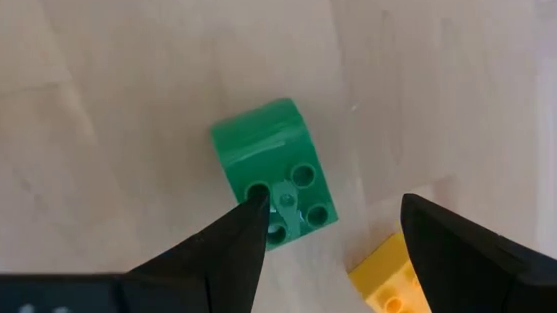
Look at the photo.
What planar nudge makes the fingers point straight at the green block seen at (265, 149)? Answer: Left: 0.021 meters; up: 0.024 meters.
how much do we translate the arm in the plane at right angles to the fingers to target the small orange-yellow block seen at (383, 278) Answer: Right: 0.019 meters; down: 0.028 meters.
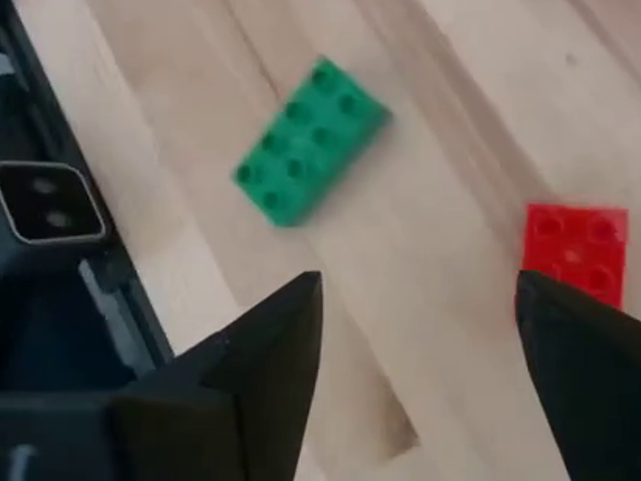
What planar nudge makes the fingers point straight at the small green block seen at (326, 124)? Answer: Left: 0.027 meters; up: 0.015 meters.
